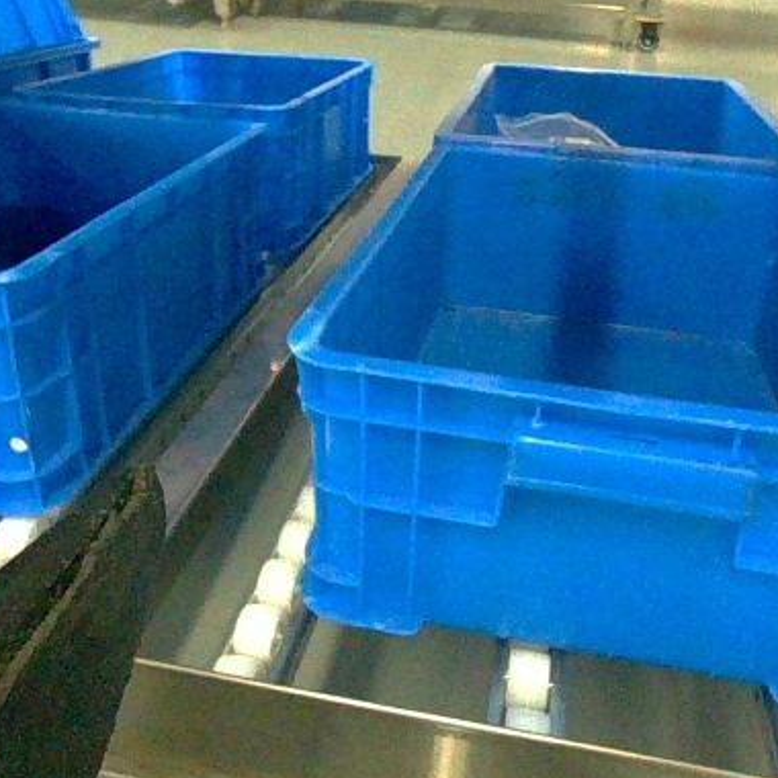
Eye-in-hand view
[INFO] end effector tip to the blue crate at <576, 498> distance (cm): 29
